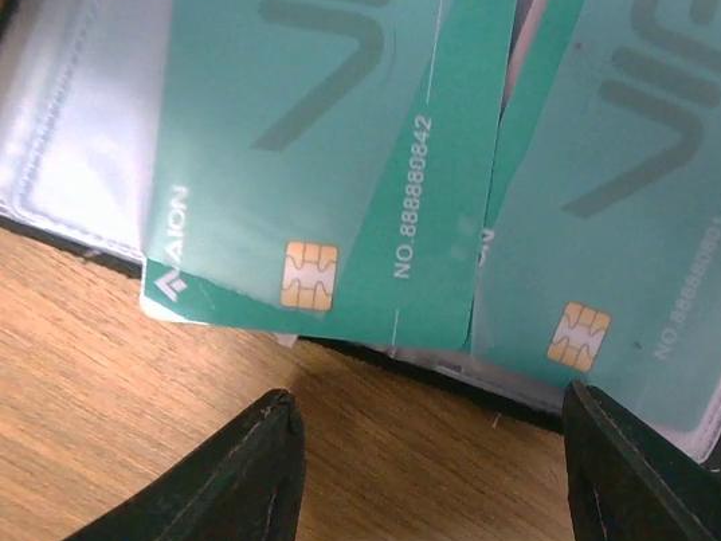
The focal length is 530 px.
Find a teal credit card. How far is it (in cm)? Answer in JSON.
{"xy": [341, 42], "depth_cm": 8.3}
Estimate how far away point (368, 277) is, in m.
0.087
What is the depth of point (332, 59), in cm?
8.3
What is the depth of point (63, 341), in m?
0.094
